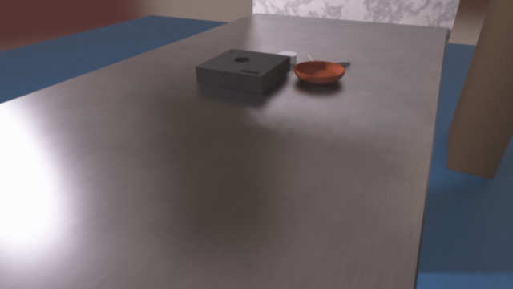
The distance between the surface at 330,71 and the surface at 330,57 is 70 mm.
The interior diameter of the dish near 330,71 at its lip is 76 mm.
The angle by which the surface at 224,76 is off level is 90 deg.
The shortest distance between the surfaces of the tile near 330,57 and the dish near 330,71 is 18 mm.
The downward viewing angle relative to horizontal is 31 deg.
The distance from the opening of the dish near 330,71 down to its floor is 12 mm.
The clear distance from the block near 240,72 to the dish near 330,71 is 15 mm.
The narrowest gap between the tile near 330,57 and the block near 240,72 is 49 mm.
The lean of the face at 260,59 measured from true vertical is 90 deg.
